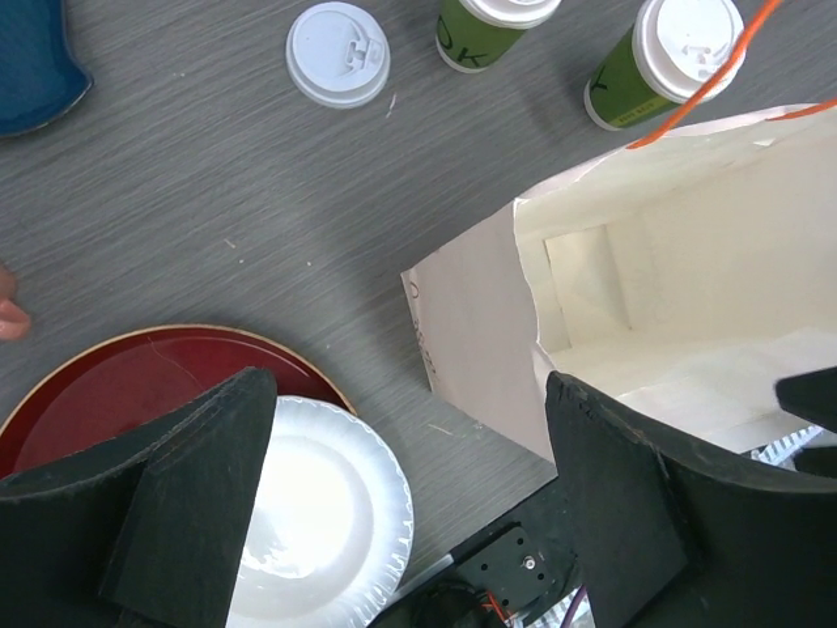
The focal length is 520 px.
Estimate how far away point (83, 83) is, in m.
0.38
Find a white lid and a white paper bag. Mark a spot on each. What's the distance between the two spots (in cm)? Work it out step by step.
White lid: pixel (338, 49), depth ≈ 43.2 cm
White paper bag: pixel (663, 274), depth ≈ 43.6 cm
Difference across the image ≈ 33.6 cm
Depth difference = 43.6 - 43.2 = 0.4 cm
Straight-line distance = √(difference across the image² + depth difference²) = √(33.6² + 0.4²) = 33.6 cm
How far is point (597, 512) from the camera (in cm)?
10.7
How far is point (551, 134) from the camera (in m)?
0.48
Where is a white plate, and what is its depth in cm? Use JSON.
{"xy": [330, 535], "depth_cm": 42.3}
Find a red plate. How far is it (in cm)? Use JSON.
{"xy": [128, 380], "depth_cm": 40.7}
